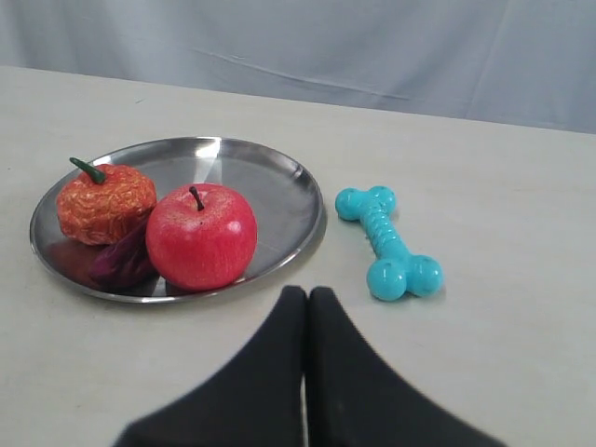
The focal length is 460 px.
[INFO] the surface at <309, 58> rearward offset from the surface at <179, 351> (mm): 740
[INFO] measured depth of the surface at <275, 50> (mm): 1060
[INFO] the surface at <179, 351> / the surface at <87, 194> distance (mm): 148
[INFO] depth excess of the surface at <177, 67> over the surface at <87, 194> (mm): 745
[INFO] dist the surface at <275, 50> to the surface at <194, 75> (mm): 213
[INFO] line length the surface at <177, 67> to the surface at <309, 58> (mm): 322
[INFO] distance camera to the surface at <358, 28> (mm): 1005
